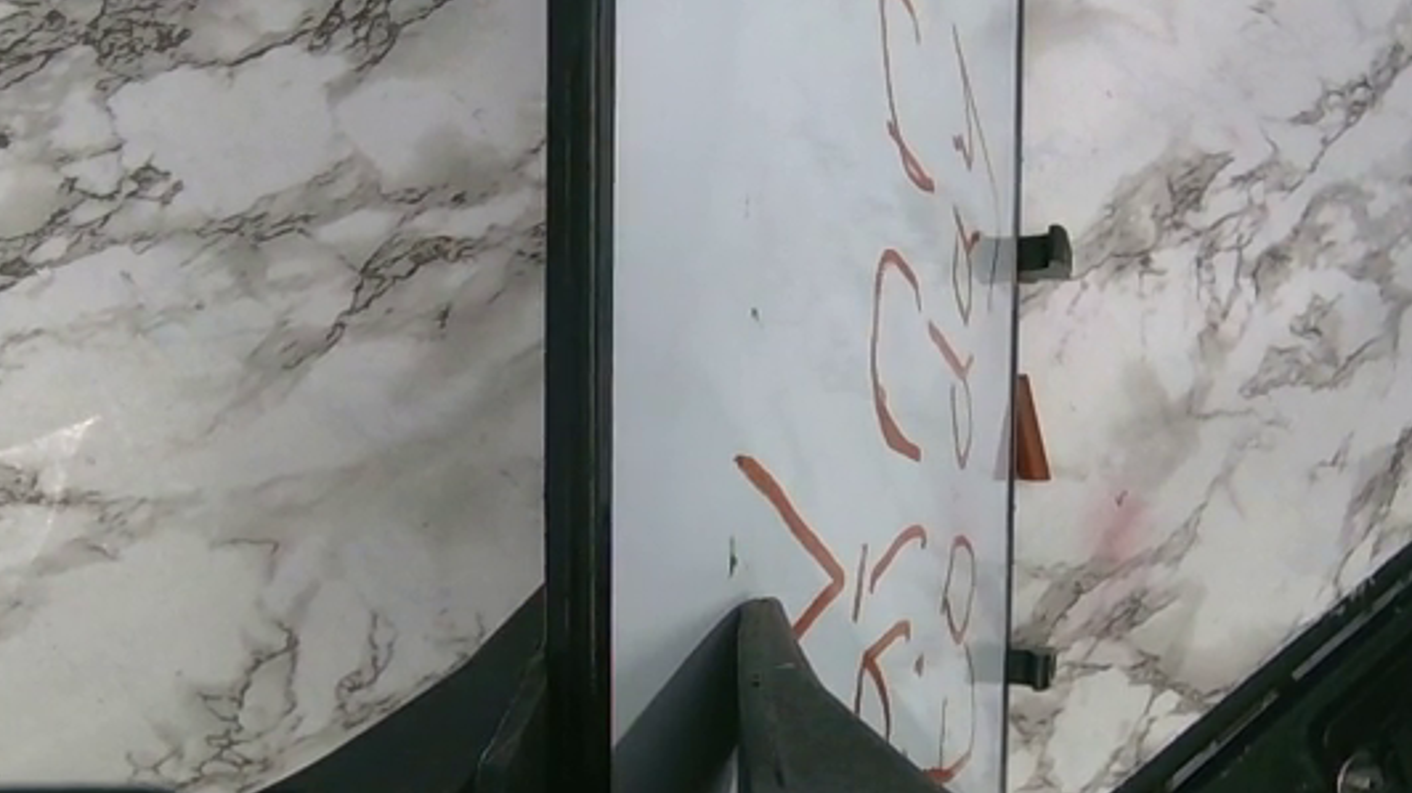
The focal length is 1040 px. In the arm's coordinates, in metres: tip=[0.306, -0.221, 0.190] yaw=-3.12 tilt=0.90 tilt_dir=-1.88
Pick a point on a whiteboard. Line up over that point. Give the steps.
Whiteboard: at (818, 49)
Where the gripper would land: (647, 623)
Gap right in the image ≈ 0.028 m
Gap up in the image ≈ 0.084 m
Image right, in the arm's axes = (cos(yaw), sin(yaw)) = (cos(-3.12), sin(-3.12)) = (-1.000, -0.022)
Image up, in the arm's axes = (-sin(yaw), cos(yaw)) = (0.022, -1.000)
Move = gap right × image right + gap up × image up = 0.028 × (-1.000, -0.022) + 0.084 × (0.022, -1.000) = (-0.026, -0.085) m
Goal = tip + move = (0.306, -0.221) + (-0.026, -0.085) = (0.280, -0.306) m
Distance to move = √((-0.026)² + (-0.085)²) = 0.089 m
Lined up before the move (within 0.02 m)? 0.089 ≥ 0.02, so no
